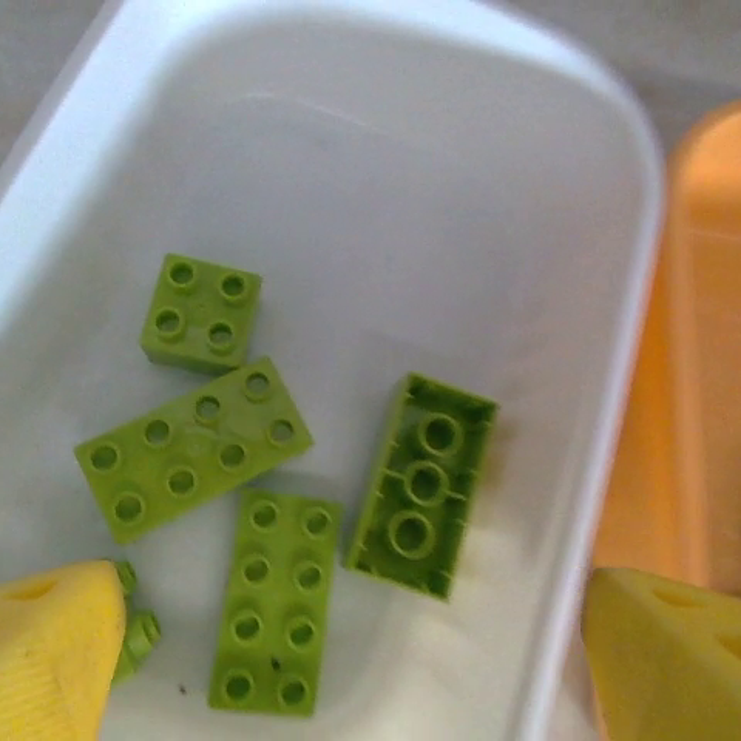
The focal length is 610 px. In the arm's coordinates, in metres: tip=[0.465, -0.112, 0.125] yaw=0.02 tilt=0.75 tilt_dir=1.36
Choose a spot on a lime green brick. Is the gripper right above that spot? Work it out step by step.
Lime green brick: pixel (274, 621)
Spot straight below the gripper: (288, 572)
Error right in the picture ≈ -0.003 m
Error up in the picture ≈ -0.014 m
Picture right, in the arm's axes = (cos(yaw), sin(yaw)) = (cos(0.02), sin(0.02)) = (1.000, 0.020)
Picture up, in the arm's axes = (-sin(yaw), cos(yaw)) = (-0.020, 1.000)
Move = error right × picture right + error up × picture up = -0.003 × (1.000, 0.020) + (-0.014) × (-0.020, 1.000) = (-0.003, -0.014) m
Target = tip + move = (0.465, -0.112) + (-0.003, -0.014) = (0.462, -0.126) m
Length of the move = √((-0.003)² + (-0.014)²) = 0.014 m
Lined up (within 0.02 m)? 0.014 < 0.02, so yes
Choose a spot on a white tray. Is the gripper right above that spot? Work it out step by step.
White tray: pixel (436, 178)
Spot straight below the gripper: (288, 572)
Error right in the picture ≈ 0.053 m
Error up in the picture ≈ 0.143 m
Picture right, in the arm's axes = (cos(yaw), sin(yaw)) = (cos(0.02), sin(0.02)) = (1.000, 0.020)
Picture up, in the arm's axes = (-sin(yaw), cos(yaw)) = (-0.020, 1.000)
Move = error right × picture right + error up × picture up = 0.053 × (1.000, 0.020) + 0.143 × (-0.020, 1.000) = (0.050, 0.144) m
Target = tip + move = (0.465, -0.112) + (0.050, 0.144) = (0.515, 0.032) m
Length of the move = √(0.050² + 0.144²) = 0.152 m
Lined up (within 0.02 m)? 0.152 ≥ 0.02, so no
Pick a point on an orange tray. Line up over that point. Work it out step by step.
Orange tray: pixel (740, 402)
Spot straight below the gripper: (288, 572)
Error right in the picture ≈ 0.175 m
Error up in the picture ≈ 0.062 m
Picture right, in the arm's axes = (cos(yaw), sin(yaw)) = (cos(0.02), sin(0.02)) = (1.000, 0.020)
Picture up, in the arm's axes = (-sin(yaw), cos(yaw)) = (-0.020, 1.000)
Move = error right × picture right + error up × picture up = 0.175 × (1.000, 0.020) + 0.062 × (-0.020, 1.000) = (0.174, 0.066) m
Target = tip + move = (0.465, -0.112) + (0.174, 0.066) = (0.639, -0.046) m
Length of the move = √(0.174² + 0.066²) = 0.186 m
Lined up already (within 0.02 m)? 0.186 ≥ 0.02, so no
